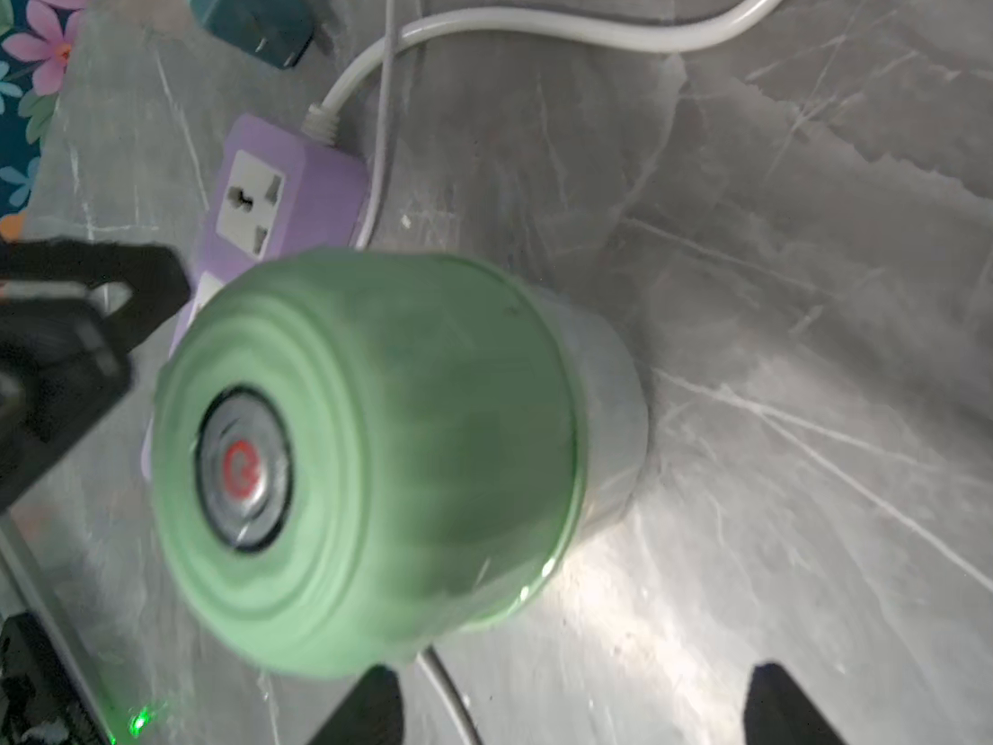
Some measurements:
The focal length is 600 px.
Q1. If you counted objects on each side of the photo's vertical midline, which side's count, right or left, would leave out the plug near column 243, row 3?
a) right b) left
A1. a

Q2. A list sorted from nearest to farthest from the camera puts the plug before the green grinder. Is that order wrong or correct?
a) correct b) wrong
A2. b

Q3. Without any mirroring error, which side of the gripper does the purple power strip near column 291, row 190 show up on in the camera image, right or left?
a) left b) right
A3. a

